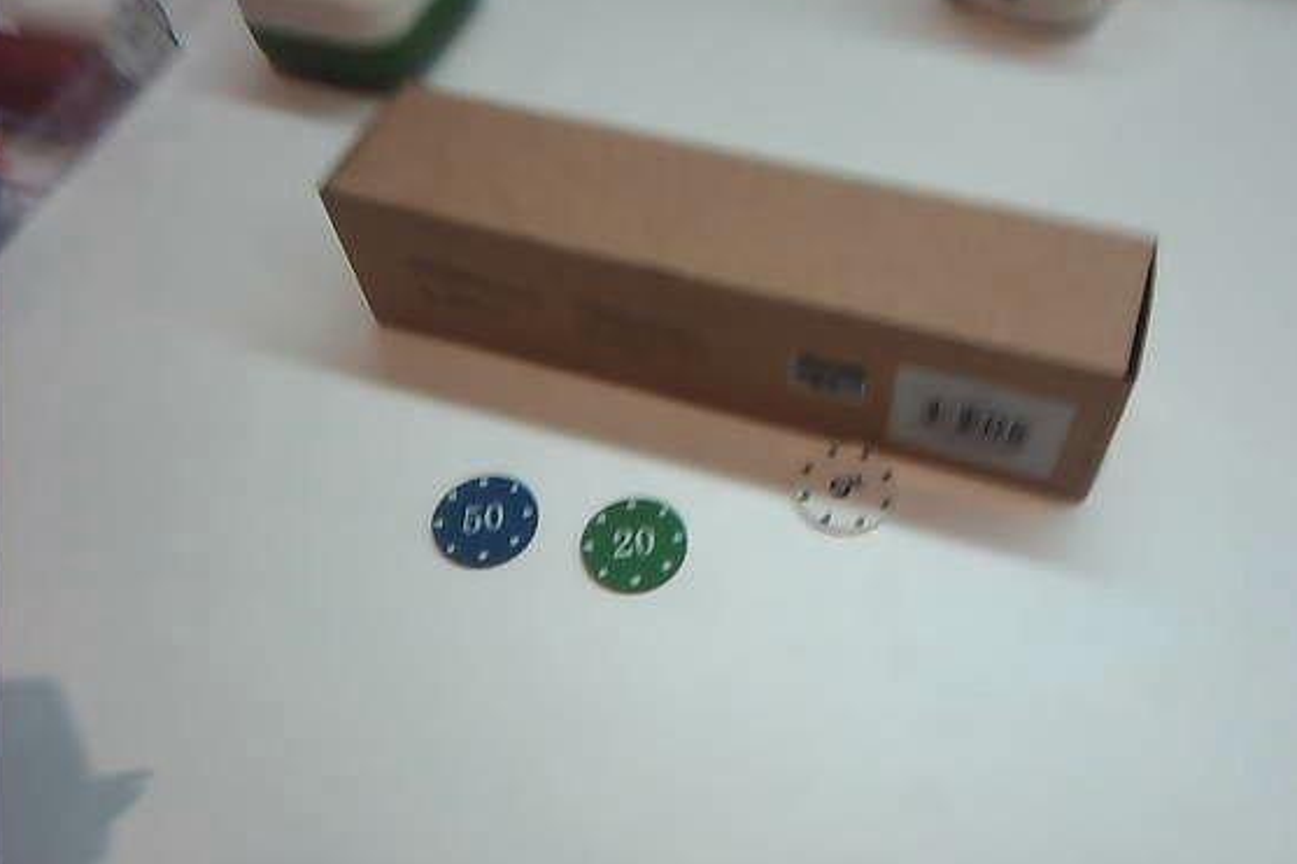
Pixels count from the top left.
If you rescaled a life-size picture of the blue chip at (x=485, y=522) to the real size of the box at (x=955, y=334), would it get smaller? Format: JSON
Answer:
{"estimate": "no"}
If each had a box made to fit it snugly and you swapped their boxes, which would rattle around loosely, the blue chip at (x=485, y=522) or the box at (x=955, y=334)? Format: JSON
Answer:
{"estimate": "the blue chip"}
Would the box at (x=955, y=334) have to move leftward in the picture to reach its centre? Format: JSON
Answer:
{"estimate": "yes"}
